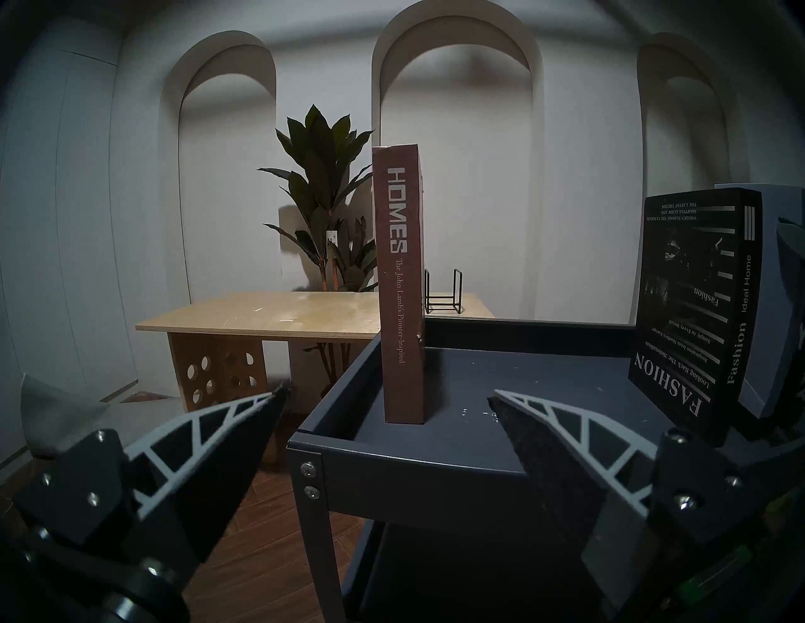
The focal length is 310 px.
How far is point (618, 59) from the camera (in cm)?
113.3
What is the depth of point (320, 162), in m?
1.172
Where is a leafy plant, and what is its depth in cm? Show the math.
Position in the image: (325, 150)
Edges: (313, 106), (319, 270)
Apparent size = √((319 − 313)² + (270 − 106)²) = 164 px
Actual size ≈ 69.0 cm
Distance = focal length × actual size ÷ apparent size = 310 × 69.0 ÷ 164 = 130.4 cm
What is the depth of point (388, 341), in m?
0.300
